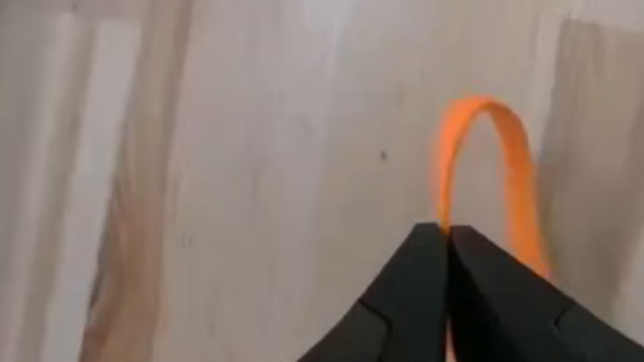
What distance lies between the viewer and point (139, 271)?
13.7 centimetres

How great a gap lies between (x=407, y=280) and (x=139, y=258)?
0.076 metres

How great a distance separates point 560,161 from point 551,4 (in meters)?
0.037

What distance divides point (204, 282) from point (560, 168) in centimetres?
8.5

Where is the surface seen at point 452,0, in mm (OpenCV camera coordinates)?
(30, -42, 137)

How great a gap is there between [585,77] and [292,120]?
2.73 inches

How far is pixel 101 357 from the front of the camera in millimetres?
137

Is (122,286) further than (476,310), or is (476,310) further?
(122,286)

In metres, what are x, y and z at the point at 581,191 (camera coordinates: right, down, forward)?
(0.061, 0.002, 0.136)

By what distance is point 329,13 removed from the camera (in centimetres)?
13.7

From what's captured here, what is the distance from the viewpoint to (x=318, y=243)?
0.136 metres

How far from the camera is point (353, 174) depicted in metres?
0.136

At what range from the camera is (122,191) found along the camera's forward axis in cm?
13.7

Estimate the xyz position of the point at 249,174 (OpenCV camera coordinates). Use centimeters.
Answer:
(-1.6, -0.2, 13.7)

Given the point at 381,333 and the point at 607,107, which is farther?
the point at 607,107

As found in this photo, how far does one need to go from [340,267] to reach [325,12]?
0.058 metres

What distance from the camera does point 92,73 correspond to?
0.450ft

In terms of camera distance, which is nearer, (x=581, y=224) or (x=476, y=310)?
(x=476, y=310)

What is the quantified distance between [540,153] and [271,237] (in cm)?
6.4

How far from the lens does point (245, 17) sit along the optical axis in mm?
137

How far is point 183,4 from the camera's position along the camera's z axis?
0.137m
